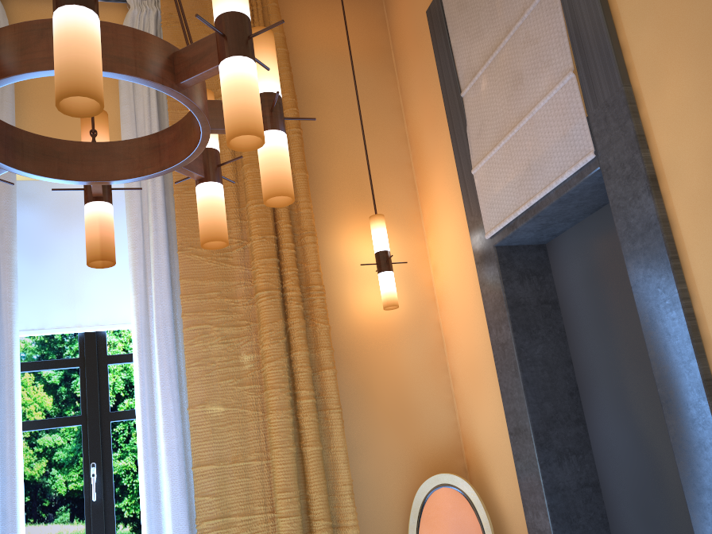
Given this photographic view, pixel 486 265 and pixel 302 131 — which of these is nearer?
pixel 486 265

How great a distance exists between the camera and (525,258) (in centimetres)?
342

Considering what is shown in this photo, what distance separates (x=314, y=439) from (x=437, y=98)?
1997 mm

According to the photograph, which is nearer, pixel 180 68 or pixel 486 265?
pixel 180 68

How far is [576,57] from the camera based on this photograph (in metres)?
2.72

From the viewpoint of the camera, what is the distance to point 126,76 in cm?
162

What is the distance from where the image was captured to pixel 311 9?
178 inches

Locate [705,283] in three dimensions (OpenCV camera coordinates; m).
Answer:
(1.10, 0.05, 2.21)

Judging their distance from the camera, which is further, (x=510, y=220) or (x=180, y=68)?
(x=510, y=220)

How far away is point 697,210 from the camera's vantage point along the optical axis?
2233 millimetres

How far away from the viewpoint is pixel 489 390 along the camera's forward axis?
141 inches

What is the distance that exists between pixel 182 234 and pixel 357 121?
4.45 ft

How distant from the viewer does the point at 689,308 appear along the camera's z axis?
2256 mm

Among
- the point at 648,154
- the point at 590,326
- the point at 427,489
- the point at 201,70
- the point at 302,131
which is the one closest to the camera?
the point at 201,70

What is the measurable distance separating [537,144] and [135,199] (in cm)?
205

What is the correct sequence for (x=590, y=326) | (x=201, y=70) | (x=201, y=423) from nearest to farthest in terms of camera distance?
1. (x=201, y=70)
2. (x=590, y=326)
3. (x=201, y=423)

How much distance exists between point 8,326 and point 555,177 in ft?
8.41

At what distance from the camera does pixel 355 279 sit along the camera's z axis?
4015mm

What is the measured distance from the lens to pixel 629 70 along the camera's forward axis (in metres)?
2.50

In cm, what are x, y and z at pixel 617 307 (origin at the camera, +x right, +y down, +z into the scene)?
(112, 17, 299)

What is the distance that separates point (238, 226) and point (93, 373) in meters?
1.07

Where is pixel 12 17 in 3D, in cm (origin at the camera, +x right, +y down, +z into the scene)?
(-189, -137, 392)

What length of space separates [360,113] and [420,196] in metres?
0.62
